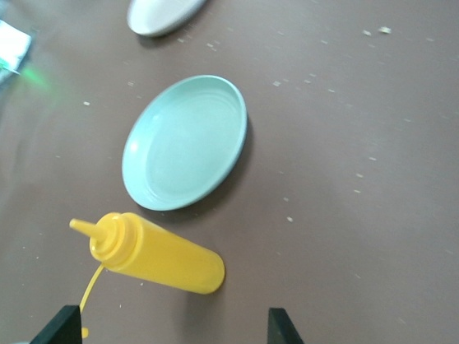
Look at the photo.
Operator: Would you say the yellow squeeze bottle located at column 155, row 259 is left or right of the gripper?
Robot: Left
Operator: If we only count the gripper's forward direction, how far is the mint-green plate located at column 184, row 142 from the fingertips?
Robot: Around 11.5 inches
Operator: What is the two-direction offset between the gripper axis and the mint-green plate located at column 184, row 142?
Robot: 0.2 inches left, 4.1 inches up
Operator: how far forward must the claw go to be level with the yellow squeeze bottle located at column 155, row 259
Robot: Around 3.1 inches
